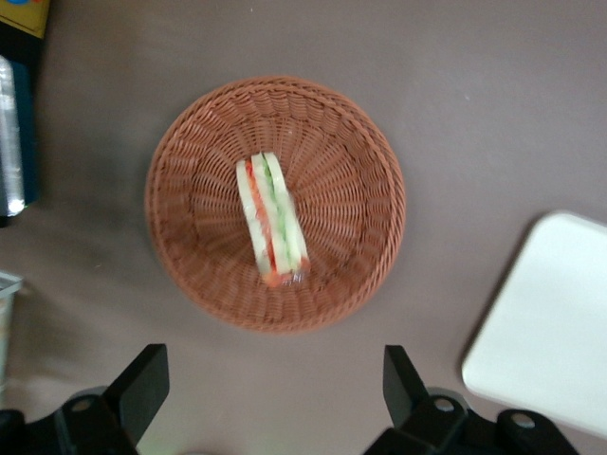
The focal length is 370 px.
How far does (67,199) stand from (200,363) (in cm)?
28.5

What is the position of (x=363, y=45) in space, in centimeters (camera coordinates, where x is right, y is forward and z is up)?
(6.6, 41.9, 21.4)

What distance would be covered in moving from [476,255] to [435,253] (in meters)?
0.052

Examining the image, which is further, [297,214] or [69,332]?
[69,332]

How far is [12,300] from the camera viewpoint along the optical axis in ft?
1.684

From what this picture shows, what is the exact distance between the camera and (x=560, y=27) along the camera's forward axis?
1.335ft

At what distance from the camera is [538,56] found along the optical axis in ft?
1.359

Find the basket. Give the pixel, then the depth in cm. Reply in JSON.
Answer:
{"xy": [356, 181], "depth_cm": 44.8}

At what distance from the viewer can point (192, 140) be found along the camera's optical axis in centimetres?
41.8

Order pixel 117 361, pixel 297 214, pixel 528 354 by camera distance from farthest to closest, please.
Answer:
pixel 117 361 > pixel 528 354 > pixel 297 214

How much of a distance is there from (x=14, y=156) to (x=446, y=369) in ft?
1.876

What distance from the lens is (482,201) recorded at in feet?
1.491

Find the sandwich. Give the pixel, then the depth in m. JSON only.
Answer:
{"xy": [271, 220], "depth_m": 0.378}

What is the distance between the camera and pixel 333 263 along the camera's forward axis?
466mm

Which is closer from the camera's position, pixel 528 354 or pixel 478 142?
pixel 478 142

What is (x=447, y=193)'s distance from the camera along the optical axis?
0.454 meters

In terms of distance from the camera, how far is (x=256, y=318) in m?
0.455

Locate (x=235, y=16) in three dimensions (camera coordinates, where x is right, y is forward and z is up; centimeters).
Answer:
(-8.0, 41.7, 24.7)

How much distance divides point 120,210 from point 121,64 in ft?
0.584
